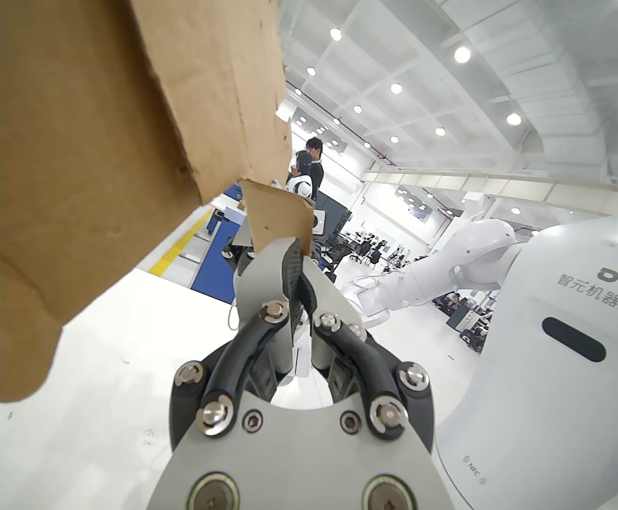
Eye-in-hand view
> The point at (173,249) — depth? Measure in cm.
231.1
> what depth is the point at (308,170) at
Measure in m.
2.423
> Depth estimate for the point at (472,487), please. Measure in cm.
27.7
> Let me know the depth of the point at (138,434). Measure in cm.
30.1
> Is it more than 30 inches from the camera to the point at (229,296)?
yep
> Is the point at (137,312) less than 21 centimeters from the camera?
nope
